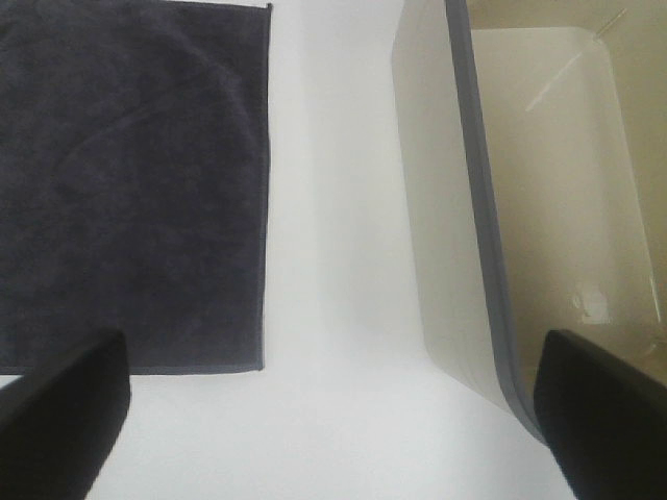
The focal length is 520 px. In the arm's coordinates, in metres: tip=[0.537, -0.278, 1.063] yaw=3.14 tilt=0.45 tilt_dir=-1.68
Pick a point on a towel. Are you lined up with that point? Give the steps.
Towel: pixel (126, 177)
Spot straight below the gripper: (304, 299)
Offset right in the image: about -0.156 m
Offset up in the image: about 0.106 m
Image right, in the arm's axes = (cos(yaw), sin(yaw)) = (cos(3.14), sin(3.14)) = (-1.000, 0.002)
Image up, in the arm's axes = (-sin(yaw), cos(yaw)) = (-0.002, -1.000)
Move = offset right * image right + offset up * image up = -0.156 * (-1.000, 0.002) + 0.106 * (-0.002, -1.000) = (0.156, -0.106) m
Target = tip + move = (0.537, -0.278) + (0.156, -0.106) = (0.693, -0.384) m
Distance to move = sqrt(0.156^2 + (-0.106)^2) = 0.189 m
Lined up (within 0.02 m)? 0.189 >= 0.02, so no
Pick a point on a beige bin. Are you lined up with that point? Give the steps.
Beige bin: pixel (448, 208)
Spot straight below the gripper: (304, 299)
Offset right in the image: about 0.089 m
Offset up in the image: about 0.064 m
Image right, in the arm's axes = (cos(yaw), sin(yaw)) = (cos(3.14), sin(3.14)) = (-1.000, 0.002)
Image up, in the arm's axes = (-sin(yaw), cos(yaw)) = (-0.002, -1.000)
Move = offset right * image right + offset up * image up = 0.089 * (-1.000, 0.002) + 0.064 * (-0.002, -1.000) = (-0.089, -0.064) m
Target = tip + move = (0.537, -0.278) + (-0.089, -0.064) = (0.448, -0.342) m
Distance to move = sqrt((-0.089)^2 + (-0.064)^2) = 0.110 m
Lined up (within 0.02 m)? 0.110 >= 0.02, so no
